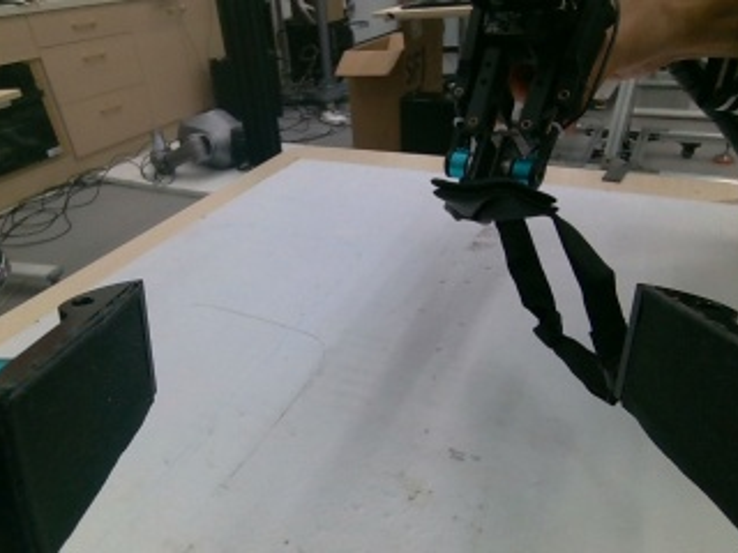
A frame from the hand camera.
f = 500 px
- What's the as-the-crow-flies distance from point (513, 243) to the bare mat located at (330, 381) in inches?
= 5.5
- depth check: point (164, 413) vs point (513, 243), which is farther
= point (164, 413)
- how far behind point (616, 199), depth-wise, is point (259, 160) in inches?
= 38.7
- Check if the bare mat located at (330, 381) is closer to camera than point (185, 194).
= yes
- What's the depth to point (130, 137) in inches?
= 109.2
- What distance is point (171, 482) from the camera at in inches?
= 9.9
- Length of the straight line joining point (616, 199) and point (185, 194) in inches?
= 80.8
